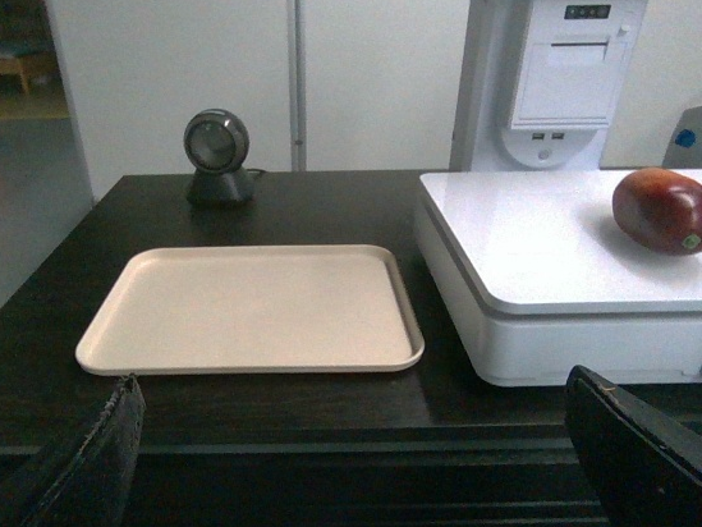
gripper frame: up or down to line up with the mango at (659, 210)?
Down

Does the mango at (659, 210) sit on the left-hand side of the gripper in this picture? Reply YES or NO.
NO

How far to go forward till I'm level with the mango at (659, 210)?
About 0.285 metres

